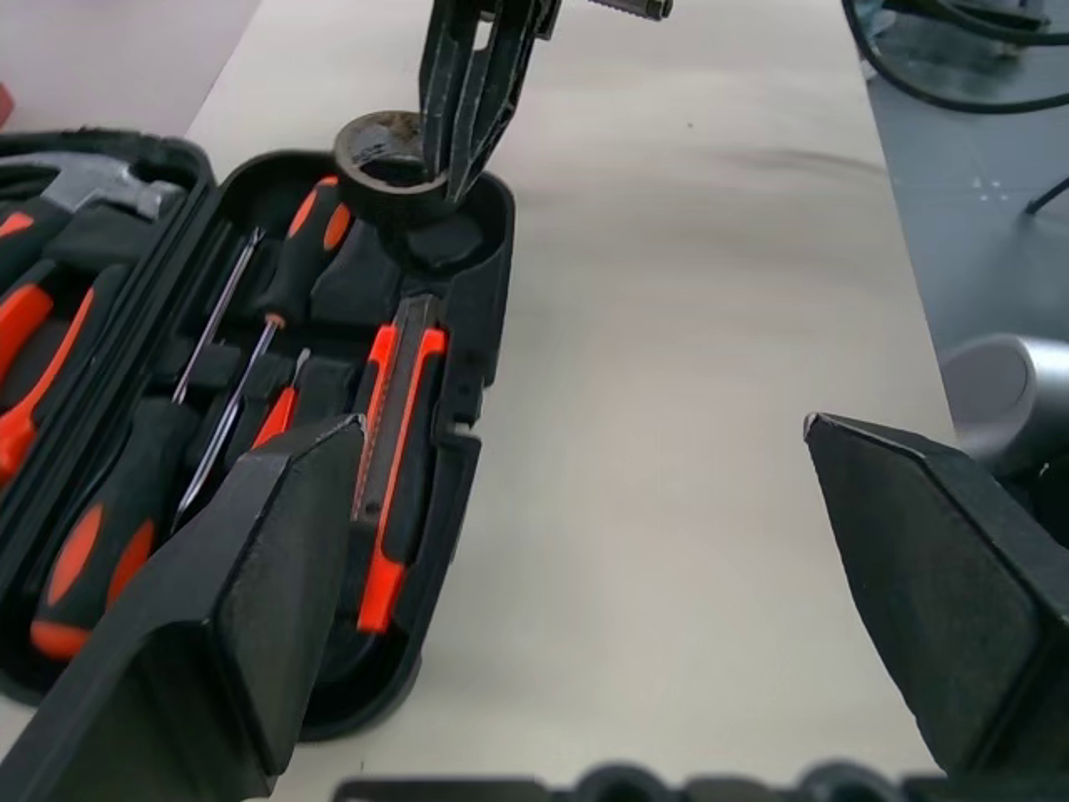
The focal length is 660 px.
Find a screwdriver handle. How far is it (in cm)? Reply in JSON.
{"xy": [121, 530], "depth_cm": 22.5}
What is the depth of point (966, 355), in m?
0.419
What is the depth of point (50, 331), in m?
0.271
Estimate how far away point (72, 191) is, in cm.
31.6
